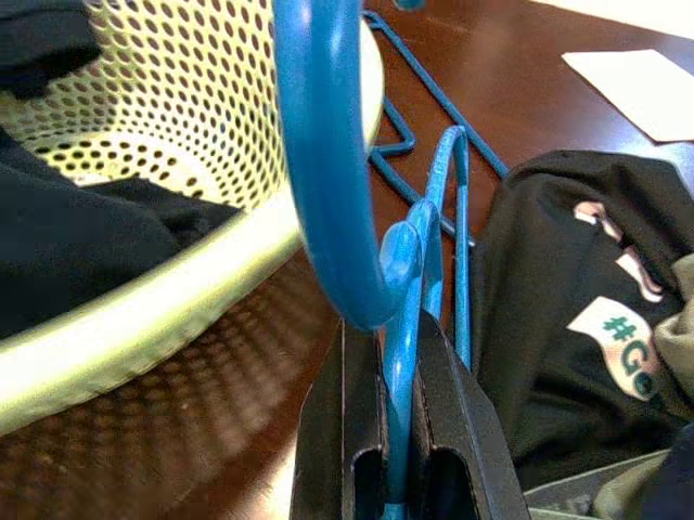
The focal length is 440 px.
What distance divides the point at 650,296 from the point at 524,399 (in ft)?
0.282

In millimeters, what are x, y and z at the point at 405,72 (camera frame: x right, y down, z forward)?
(46, -140, 354)

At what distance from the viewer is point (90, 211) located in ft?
0.497

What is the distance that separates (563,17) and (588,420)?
1.424ft

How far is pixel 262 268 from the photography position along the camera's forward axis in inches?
3.77

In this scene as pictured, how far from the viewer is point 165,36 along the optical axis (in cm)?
26.7

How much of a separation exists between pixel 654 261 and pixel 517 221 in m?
0.068

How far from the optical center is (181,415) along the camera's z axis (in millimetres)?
174

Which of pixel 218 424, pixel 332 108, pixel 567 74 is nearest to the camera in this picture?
pixel 332 108

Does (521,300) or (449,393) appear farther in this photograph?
(521,300)

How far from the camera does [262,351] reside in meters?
0.197

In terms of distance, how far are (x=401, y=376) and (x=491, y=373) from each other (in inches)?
4.50

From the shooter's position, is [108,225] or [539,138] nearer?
[108,225]

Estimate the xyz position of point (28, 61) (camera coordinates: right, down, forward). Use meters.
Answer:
(-0.168, -0.099, 0.238)

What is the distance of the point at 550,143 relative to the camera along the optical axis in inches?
12.11

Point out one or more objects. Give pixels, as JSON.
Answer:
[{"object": "thin blue plastic hanger", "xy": [326, 163]}]

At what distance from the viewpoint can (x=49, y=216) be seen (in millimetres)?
146

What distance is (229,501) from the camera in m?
0.155
